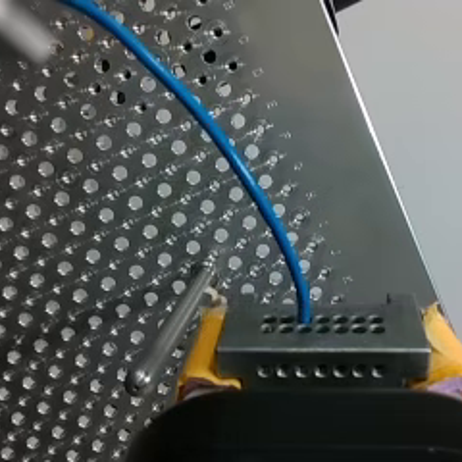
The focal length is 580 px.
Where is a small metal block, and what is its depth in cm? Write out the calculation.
Location: (359, 349)
Edges: (217, 345), (425, 340)
Apparent span = sqrt((425 - 217)^2 + (345 - 340)^2) = 208 px
Physical span ≈ 4.0 cm
Depth = focal length * physical span / apparent span = 580 * 4.0 / 208 = 11.2 cm
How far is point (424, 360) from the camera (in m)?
0.108
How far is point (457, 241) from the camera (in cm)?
37.8
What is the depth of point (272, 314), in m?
0.120
